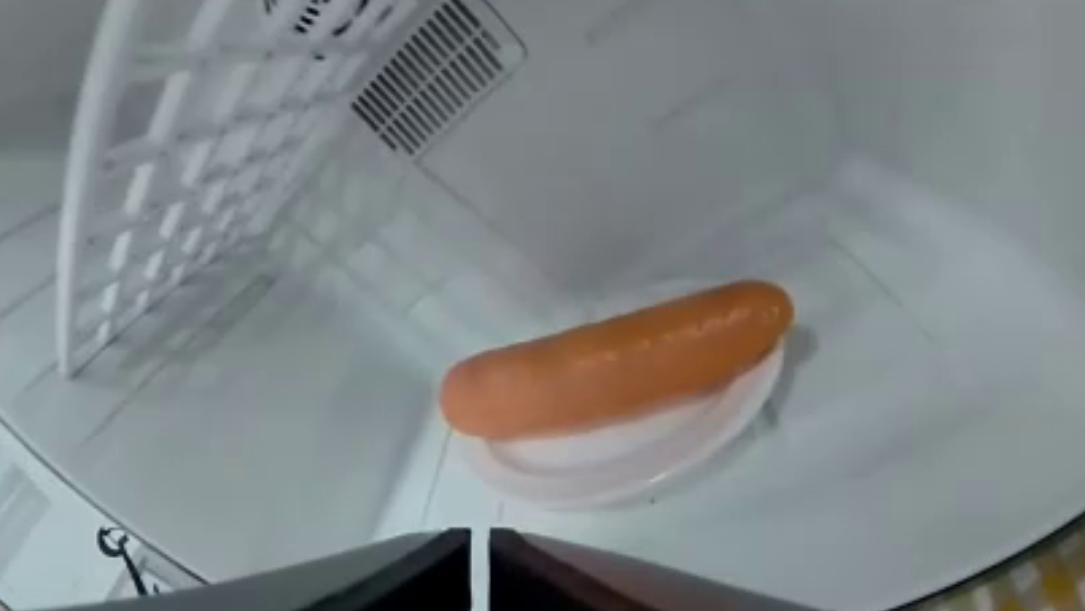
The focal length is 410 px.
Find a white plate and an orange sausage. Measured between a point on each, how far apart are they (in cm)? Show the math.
White plate: at (604, 466), depth ≈ 15.6 cm
Orange sausage: at (639, 362), depth ≈ 15.7 cm
Difference across the image ≈ 4.4 cm
Depth difference = 15.7 − 15.6 = 0.1 cm
Distance = √(difference across the image² + depth difference²) = √(4.4² + 0.1²) = 4.4 cm
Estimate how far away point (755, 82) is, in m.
0.152
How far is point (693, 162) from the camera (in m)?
0.181
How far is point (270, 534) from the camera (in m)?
0.206
